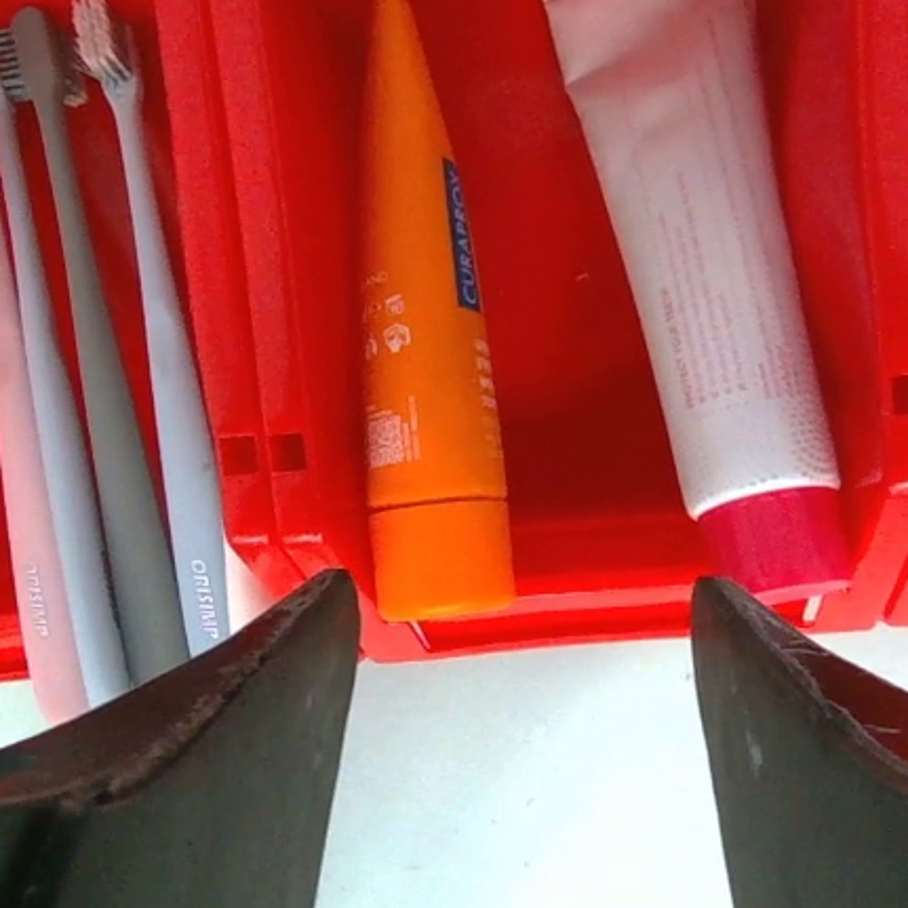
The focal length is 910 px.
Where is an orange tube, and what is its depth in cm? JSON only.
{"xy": [439, 510], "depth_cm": 17.6}
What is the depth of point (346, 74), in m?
0.19
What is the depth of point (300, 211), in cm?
16.6
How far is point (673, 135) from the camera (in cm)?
19.6
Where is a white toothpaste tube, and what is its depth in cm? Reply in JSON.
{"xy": [649, 36], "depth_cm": 20.7}
